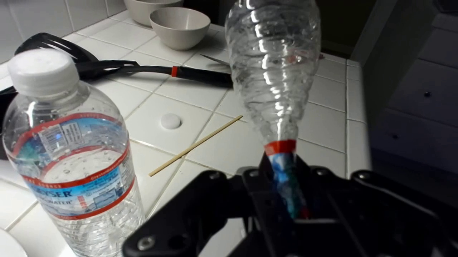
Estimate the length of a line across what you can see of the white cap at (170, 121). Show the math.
Actual size ≈ 3.3 cm
Endpoints: (160, 121), (181, 121)
Size in pixels = 181 − 160 = 21 px
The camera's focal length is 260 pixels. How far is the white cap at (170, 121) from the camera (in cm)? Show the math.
Depth = focal length × actual size ÷ size in pixels = 260 × 3.3 ÷ 21 = 40.9 cm
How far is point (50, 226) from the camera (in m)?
0.272
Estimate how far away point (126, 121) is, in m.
0.403
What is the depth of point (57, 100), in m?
0.138
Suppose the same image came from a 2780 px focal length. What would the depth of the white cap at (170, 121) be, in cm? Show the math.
Depth = focal length × actual size ÷ size in pixels = 2780 × 3.3 ÷ 21 = 436.9 cm
